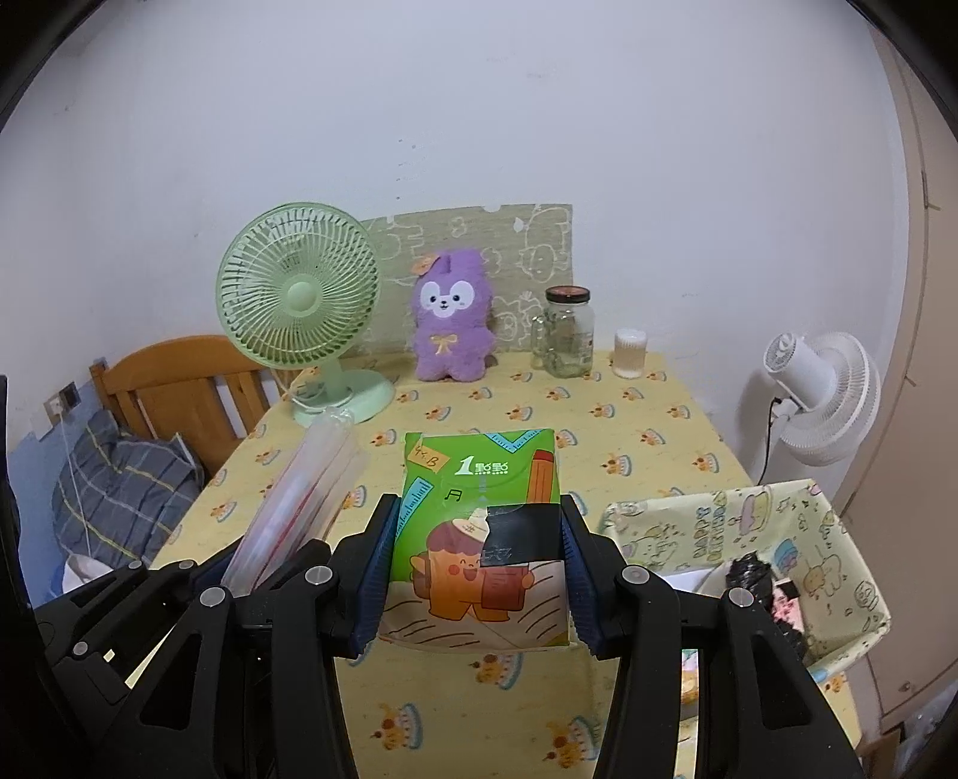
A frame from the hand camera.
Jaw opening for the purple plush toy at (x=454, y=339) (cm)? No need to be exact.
12 cm.
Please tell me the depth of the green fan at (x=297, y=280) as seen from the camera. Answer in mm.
368 mm.
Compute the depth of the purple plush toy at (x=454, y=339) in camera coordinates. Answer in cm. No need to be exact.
58 cm.
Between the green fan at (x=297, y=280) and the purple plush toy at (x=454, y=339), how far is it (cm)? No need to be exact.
27 cm.
